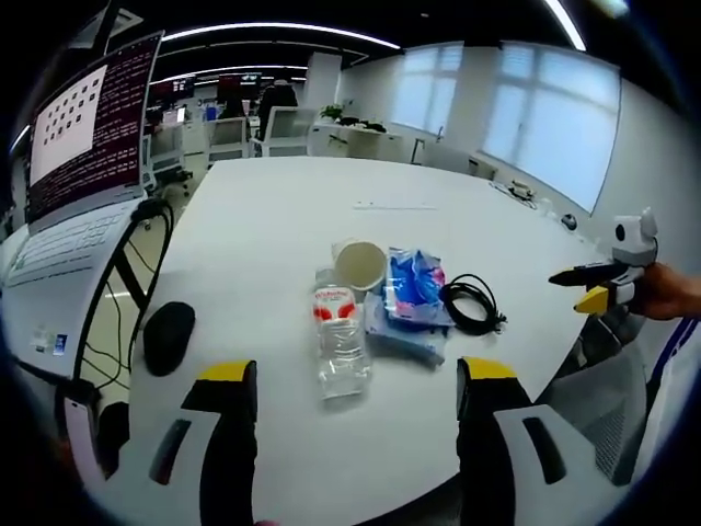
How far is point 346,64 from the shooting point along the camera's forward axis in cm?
480.5

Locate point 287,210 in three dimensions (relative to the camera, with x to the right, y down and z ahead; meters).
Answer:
(-0.167, -0.120, 0.525)

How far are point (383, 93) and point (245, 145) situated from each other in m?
3.607

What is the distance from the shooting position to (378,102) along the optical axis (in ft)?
13.760

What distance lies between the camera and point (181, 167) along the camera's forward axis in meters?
1.957

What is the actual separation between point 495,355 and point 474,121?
3.313 m

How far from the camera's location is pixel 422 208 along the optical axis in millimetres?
679

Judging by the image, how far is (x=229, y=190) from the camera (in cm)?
59.2

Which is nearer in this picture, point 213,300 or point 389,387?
point 389,387

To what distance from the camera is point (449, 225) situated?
621 millimetres

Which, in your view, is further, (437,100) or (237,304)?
(437,100)

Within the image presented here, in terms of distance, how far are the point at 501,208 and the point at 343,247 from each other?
97.6 centimetres

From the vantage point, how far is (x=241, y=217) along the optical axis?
471mm

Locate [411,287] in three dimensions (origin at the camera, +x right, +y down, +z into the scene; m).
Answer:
(0.078, 0.038, 0.330)

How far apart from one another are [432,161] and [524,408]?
1.853m

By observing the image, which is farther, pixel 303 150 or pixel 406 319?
pixel 303 150

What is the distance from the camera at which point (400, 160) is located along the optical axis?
3472 millimetres

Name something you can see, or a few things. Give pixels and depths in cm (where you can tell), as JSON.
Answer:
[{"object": "mesh chair", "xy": [597, 406]}, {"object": "blue packet", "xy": [414, 287], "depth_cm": 32.1}, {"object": "paper cup", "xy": [360, 264], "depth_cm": 31.0}, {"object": "white table", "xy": [273, 219], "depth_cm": 48.1}, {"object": "black mouse", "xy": [168, 334], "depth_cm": 19.3}, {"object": "clear plastic bottle", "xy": [342, 334]}]
